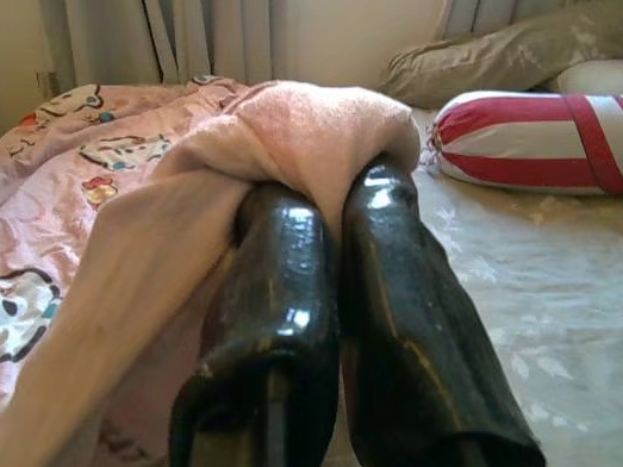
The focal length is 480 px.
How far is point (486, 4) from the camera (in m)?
1.41
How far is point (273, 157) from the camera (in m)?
0.08
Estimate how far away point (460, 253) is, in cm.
80.6
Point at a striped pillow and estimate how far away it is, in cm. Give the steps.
Pixel: (564, 139)
Edges: (553, 93), (561, 191)
Apparent span = √((561 - 553)² + (191 - 93)²) = 98 px
True span ≈ 18.6 cm
Depth = focal length · true span / apparent span = 480 · 18.6 / 98 = 91.1 cm
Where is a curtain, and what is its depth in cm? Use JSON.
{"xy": [157, 8], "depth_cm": 144.9}
